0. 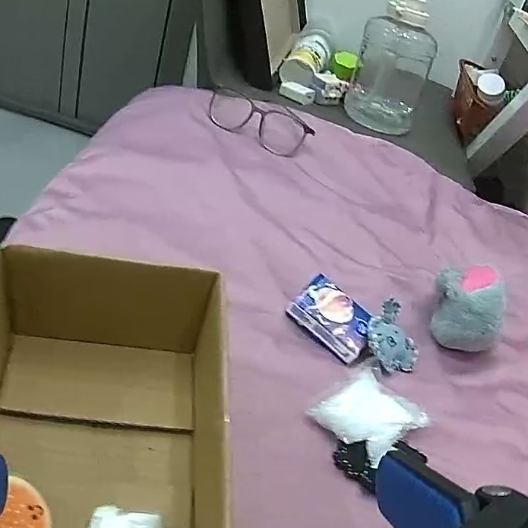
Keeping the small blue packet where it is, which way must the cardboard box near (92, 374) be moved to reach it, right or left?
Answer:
Right.
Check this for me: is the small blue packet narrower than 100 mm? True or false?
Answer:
True.
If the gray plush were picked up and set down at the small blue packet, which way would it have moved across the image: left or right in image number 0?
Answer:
Left.
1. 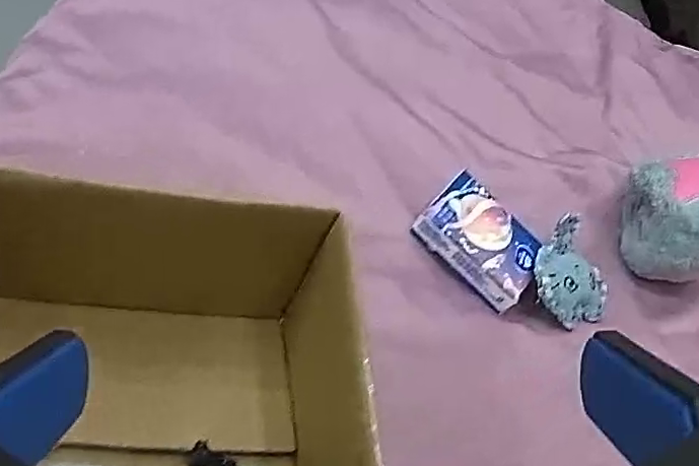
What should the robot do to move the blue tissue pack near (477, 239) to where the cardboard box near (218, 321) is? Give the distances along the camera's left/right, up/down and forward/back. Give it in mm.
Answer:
136 mm to the left, 32 mm down and 65 mm back.
